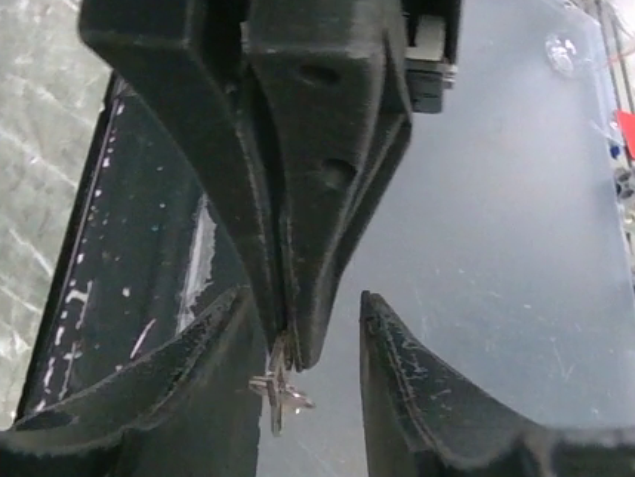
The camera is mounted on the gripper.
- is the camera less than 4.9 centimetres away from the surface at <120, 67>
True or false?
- False.
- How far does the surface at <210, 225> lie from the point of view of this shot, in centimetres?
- Its depth is about 38.7 centimetres.
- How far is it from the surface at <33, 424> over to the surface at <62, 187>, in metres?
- 0.300 metres or so.
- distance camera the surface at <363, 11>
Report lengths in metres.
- That's 0.096 metres.
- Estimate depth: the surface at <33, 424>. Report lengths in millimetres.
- I'd estimate 75 millimetres.
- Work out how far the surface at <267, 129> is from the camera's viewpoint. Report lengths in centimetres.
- That's 13.4 centimetres.
